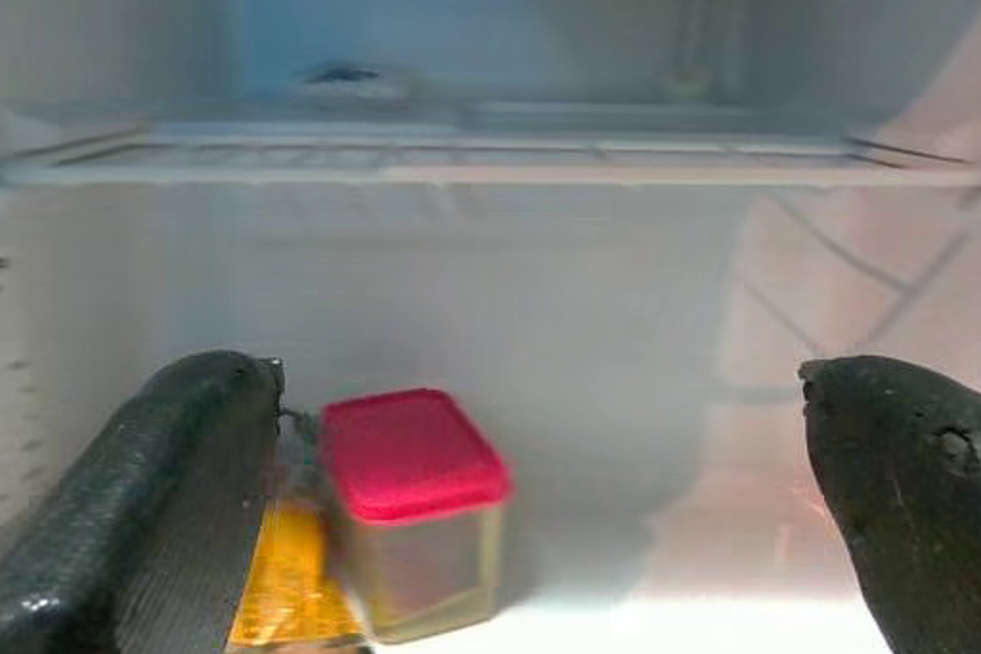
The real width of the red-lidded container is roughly 7 centimeters.
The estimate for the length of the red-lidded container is 11 centimeters.
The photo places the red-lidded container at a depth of 30 centimeters.
